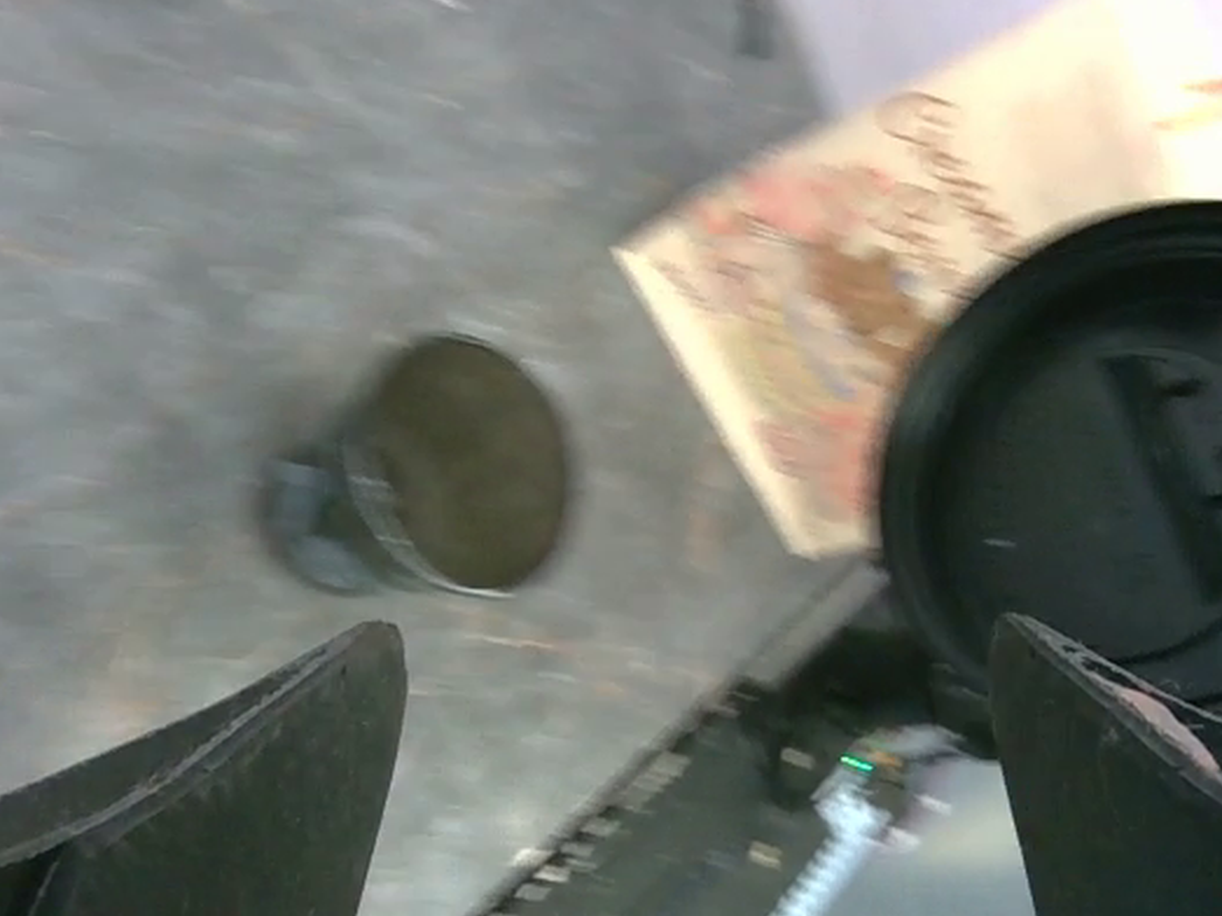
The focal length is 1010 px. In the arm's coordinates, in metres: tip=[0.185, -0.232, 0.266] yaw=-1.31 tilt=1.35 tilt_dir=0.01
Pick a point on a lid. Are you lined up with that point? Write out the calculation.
Lid: at (1174, 456)
Where the gripper would land if lowered straight down: (73, 775)
Gap right in the picture ≈ 0.062 m
Gap up in the picture ≈ 0.034 m
Picture right, in the arm's axes = (cos(yaw), sin(yaw)) = (cos(-1.31), sin(-1.31)) = (0.258, -0.966)
Picture up, in the arm's axes = (-sin(yaw), cos(yaw)) = (0.966, 0.258)
Move = gap right · picture right + gap up · picture up = 0.062 · (0.258, -0.966) + 0.034 · (0.966, 0.258) = (0.049, -0.051) m
Goal = tip + move = (0.185, -0.232) + (0.049, -0.051) = (0.234, -0.283) m
Distance to move = √(0.049² + (-0.051)²) = 0.071 m
Lined up (within 0.02 m)? 0.071 ≥ 0.02, so no
